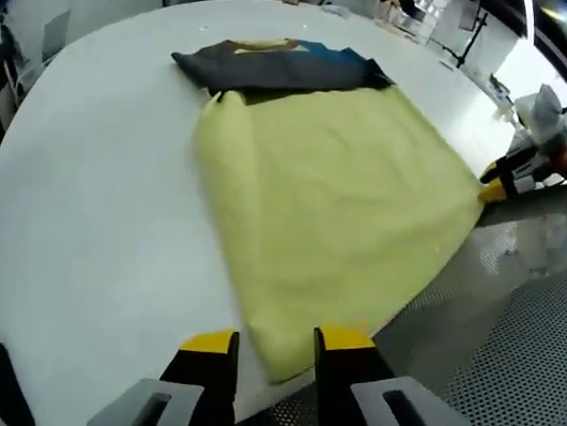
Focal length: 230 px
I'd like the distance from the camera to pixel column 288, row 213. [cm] Somewhere near 16.1 centimetres.
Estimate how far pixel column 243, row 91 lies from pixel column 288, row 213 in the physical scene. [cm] Roughly 14.2 centimetres in a straight line.
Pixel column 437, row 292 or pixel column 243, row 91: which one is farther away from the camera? The more distant is pixel column 243, row 91.
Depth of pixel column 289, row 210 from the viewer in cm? 16.3 centimetres from the camera.
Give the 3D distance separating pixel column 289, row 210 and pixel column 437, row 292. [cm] Estimated: 14.7 centimetres.
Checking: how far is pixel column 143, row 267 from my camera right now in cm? Roughly 12.4 centimetres from the viewpoint.
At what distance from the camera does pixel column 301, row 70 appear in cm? Somewhere near 27.0 centimetres.
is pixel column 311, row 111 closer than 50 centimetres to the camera yep
